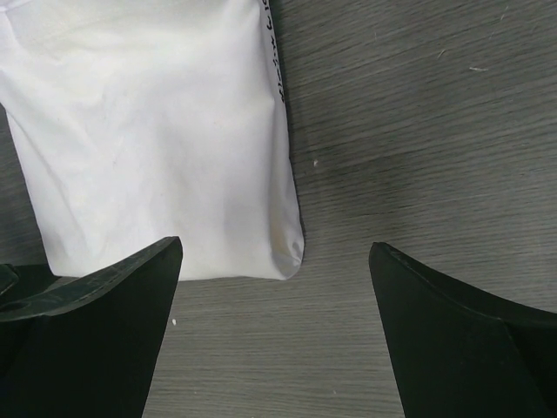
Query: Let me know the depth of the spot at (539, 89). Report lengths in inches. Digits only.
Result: 6.3
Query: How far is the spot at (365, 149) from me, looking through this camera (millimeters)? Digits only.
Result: 194
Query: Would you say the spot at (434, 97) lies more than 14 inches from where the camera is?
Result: Nope
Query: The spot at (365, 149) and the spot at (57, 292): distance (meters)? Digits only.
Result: 0.161
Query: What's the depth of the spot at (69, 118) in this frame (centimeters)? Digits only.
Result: 23.6
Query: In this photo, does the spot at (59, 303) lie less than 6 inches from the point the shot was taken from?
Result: Yep
